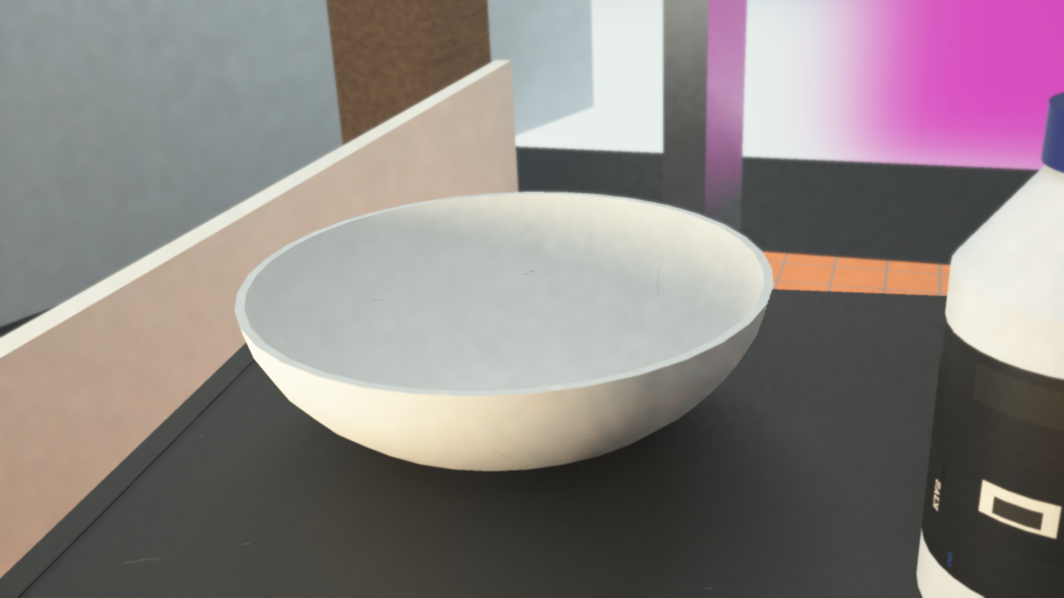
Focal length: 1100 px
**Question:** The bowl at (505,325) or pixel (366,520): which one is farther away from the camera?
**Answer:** The bowl at (505,325)

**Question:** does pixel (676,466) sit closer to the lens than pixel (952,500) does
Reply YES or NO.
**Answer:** NO

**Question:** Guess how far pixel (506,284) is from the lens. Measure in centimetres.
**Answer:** Roughly 44.7 cm

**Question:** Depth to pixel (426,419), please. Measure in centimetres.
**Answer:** Roughly 29.8 cm

